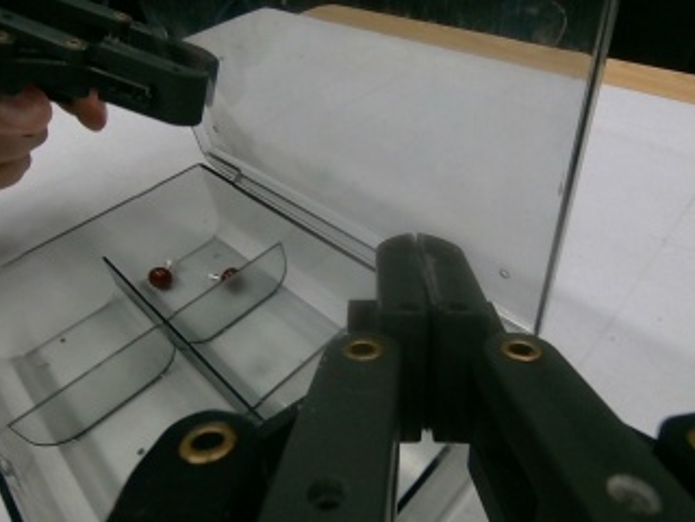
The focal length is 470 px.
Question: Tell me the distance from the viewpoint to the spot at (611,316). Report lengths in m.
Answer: Maybe 0.194 meters.

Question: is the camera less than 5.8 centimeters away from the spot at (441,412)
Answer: no

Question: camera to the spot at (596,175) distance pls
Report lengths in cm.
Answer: 26.6 centimeters, roughly.

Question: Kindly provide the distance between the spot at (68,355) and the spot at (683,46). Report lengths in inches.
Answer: I'd say 65.2 inches.

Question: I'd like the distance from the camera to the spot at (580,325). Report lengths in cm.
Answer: 19.2 centimeters or so.

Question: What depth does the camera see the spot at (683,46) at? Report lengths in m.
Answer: Around 1.283 meters.

